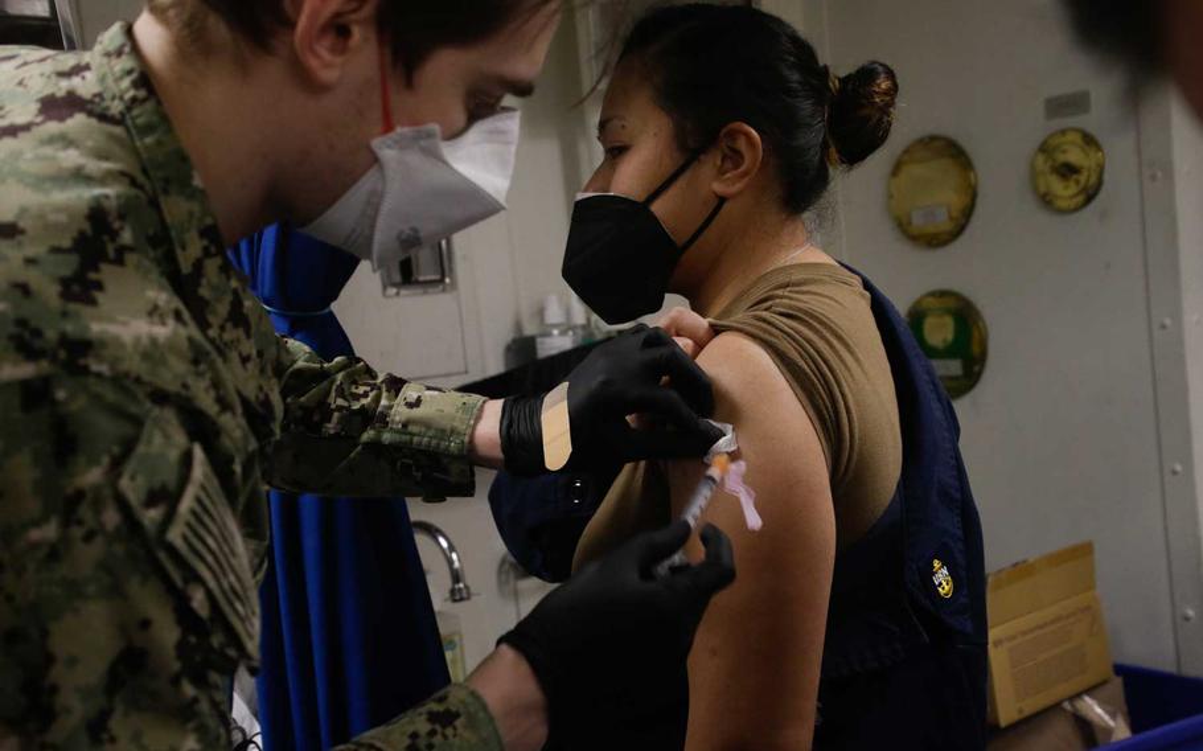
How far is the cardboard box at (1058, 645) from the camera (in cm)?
198.3
